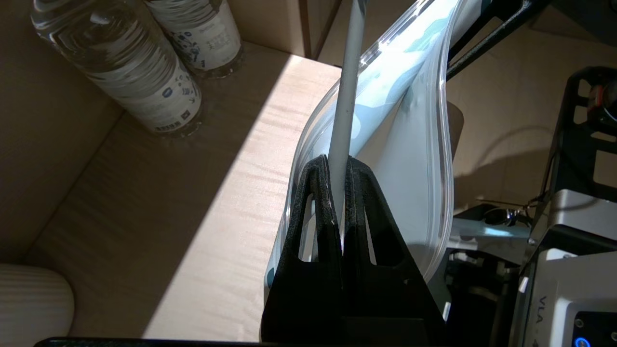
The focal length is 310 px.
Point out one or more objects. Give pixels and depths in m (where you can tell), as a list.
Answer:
- handle (348, 96)
- white ribbed cup (33, 299): 0.242 m

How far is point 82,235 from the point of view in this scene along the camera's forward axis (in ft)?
1.003

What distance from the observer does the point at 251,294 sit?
0.905ft

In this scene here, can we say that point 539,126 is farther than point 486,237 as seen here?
Yes

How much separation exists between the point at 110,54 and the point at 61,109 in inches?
4.30

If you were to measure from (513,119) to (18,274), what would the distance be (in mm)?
1372

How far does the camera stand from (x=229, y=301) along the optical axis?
0.275m

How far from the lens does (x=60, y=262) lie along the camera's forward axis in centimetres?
29.8

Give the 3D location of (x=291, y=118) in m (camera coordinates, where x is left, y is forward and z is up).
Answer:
(0.019, 0.334, 0.066)

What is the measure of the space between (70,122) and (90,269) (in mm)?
141

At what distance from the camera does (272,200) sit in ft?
0.999

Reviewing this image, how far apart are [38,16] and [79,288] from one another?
0.749 ft

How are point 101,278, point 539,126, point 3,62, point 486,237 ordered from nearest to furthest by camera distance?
point 3,62, point 101,278, point 486,237, point 539,126

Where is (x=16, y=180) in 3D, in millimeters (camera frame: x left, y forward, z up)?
(253, 267, 0)

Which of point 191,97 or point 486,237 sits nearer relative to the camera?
point 191,97

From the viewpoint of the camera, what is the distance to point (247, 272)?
283mm

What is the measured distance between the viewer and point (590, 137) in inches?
17.57

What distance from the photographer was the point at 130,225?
0.306 m
